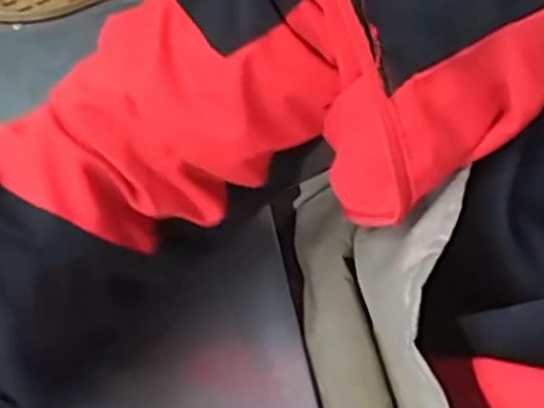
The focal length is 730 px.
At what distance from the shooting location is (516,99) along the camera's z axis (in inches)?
9.64

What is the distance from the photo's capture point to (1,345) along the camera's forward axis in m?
0.34

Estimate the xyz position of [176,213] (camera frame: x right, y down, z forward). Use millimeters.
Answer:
(-54, 5, 400)

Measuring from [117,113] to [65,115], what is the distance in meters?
0.03

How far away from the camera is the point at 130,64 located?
36.4 cm

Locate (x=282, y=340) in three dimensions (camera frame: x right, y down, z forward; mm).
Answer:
(4, 83, 468)

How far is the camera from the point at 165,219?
0.40 meters

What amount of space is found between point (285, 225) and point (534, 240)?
11.86 inches

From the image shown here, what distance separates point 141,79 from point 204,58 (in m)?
0.04

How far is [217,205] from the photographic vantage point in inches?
16.08

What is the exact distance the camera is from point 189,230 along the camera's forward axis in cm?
41.6

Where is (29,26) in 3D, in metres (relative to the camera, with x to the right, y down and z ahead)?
(-0.217, -0.159, 0.616)

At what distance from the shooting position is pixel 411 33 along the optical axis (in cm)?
24.2

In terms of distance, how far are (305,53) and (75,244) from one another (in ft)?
0.50

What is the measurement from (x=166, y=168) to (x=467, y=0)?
7.53 inches

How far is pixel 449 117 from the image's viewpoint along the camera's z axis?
258 millimetres

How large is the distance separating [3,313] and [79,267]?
0.160ft

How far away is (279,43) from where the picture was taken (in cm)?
32.3
